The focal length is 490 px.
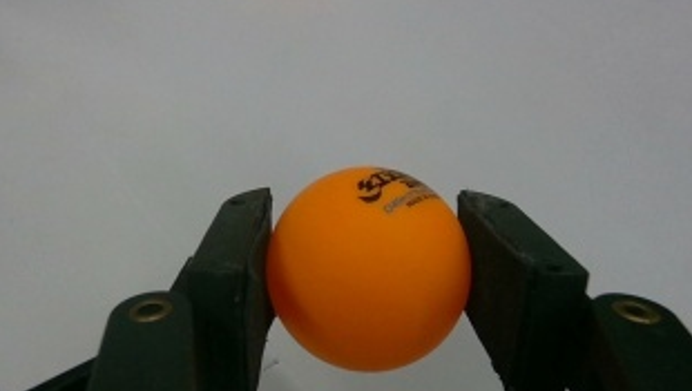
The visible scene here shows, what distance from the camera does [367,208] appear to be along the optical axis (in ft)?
0.226

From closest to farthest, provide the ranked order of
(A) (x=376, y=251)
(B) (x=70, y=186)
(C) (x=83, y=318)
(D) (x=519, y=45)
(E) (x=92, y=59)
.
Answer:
(A) (x=376, y=251)
(C) (x=83, y=318)
(B) (x=70, y=186)
(E) (x=92, y=59)
(D) (x=519, y=45)

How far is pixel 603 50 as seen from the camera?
272mm

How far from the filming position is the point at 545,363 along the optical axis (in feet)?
0.239

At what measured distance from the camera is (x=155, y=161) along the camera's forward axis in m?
0.199

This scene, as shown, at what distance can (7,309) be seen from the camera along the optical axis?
0.161 metres

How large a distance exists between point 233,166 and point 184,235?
3.7 cm

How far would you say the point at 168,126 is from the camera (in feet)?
0.688

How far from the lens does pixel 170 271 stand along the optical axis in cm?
17.5

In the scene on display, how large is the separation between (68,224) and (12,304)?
34 mm

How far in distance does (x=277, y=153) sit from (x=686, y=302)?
0.575ft

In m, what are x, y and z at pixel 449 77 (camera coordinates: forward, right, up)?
(0.247, 0.052, 0.059)

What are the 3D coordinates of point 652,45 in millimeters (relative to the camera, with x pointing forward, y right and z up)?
(279, 172, 84)

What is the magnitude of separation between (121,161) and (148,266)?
0.165 feet

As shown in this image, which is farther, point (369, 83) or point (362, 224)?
point (369, 83)

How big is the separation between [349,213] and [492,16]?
0.806ft

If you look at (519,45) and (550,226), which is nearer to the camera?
(550,226)

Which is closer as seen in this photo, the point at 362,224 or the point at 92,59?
the point at 362,224

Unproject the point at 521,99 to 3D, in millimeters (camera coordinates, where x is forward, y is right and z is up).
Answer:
(244, 86, 48)

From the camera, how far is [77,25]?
0.774 ft

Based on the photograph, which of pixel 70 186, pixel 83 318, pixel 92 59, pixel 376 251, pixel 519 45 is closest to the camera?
pixel 376 251

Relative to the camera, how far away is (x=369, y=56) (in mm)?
248

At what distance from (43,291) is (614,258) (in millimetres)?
220
